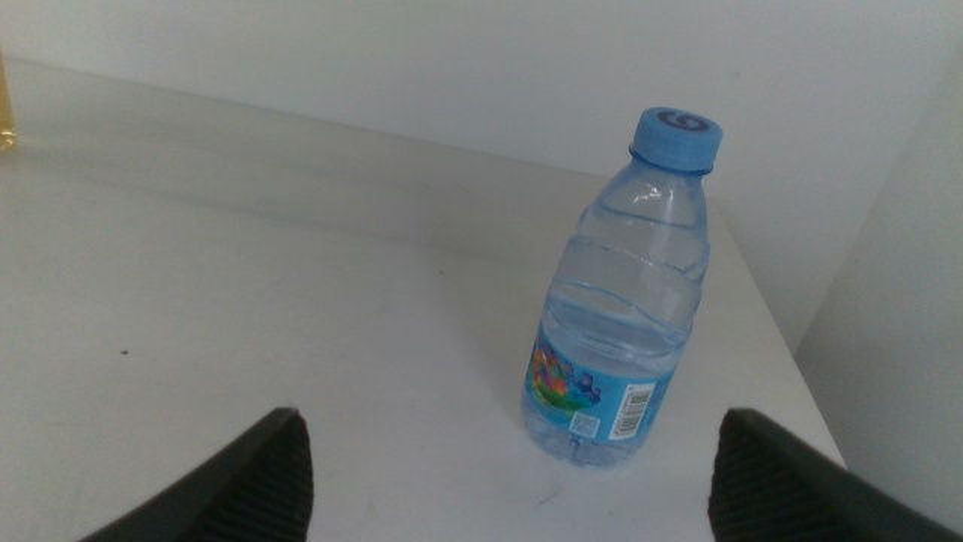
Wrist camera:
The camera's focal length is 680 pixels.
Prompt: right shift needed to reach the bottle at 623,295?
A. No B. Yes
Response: B

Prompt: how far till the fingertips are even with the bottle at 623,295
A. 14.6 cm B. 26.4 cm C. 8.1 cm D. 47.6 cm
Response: A

